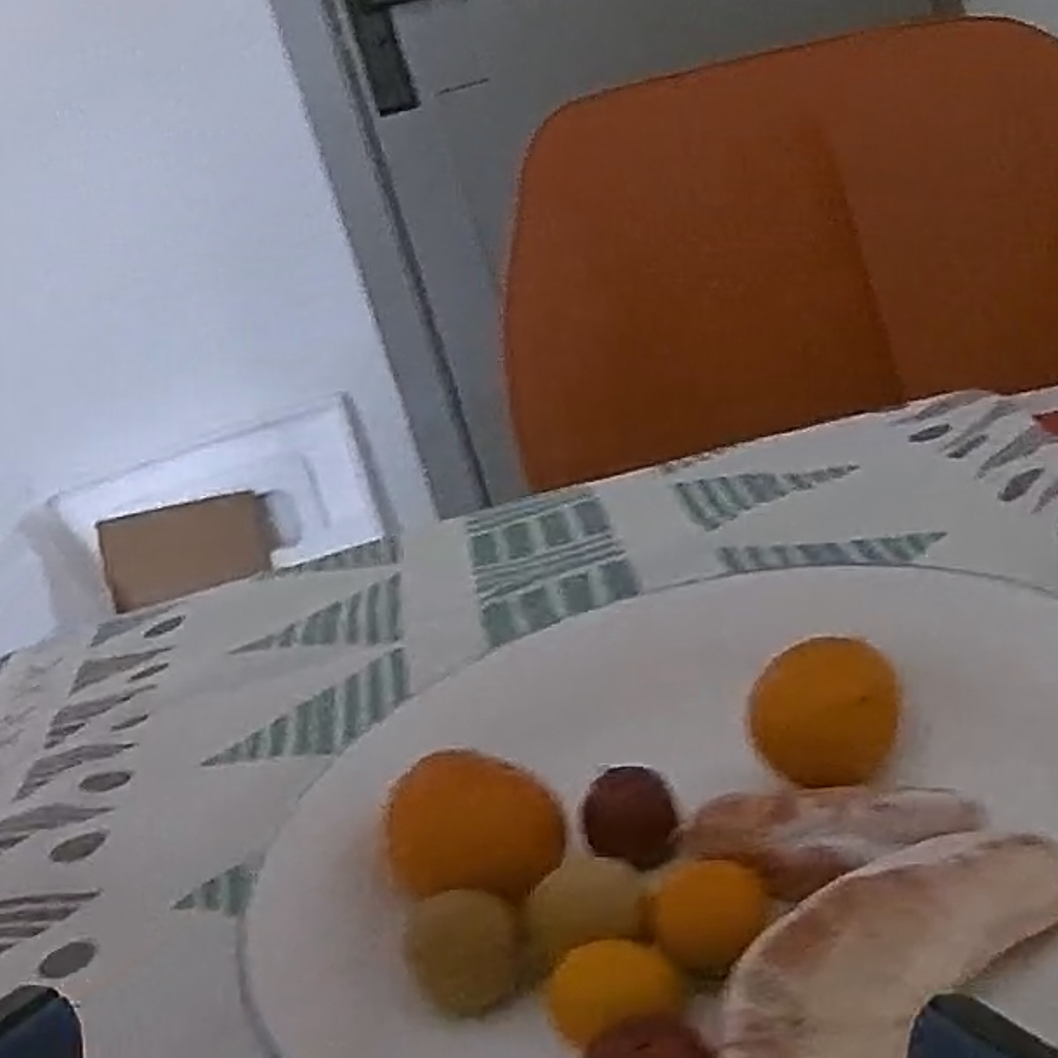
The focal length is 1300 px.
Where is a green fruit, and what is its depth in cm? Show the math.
Location: (463, 949)
Edge pixels: (458, 890), (467, 1016)
Size in the image = √((467 - 458)² + (1016 - 890)²) = 126 px
Actual size ≈ 2.7 cm
Depth = focal length × actual size / size in the image = 1300 × 2.7 / 126 = 27.9 cm
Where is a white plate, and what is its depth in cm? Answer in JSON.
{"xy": [1041, 713], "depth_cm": 27.6}
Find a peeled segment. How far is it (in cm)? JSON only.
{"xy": [819, 1012], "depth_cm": 22.4}
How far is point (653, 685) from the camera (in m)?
0.339
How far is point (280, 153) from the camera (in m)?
1.597
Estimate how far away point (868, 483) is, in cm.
47.2
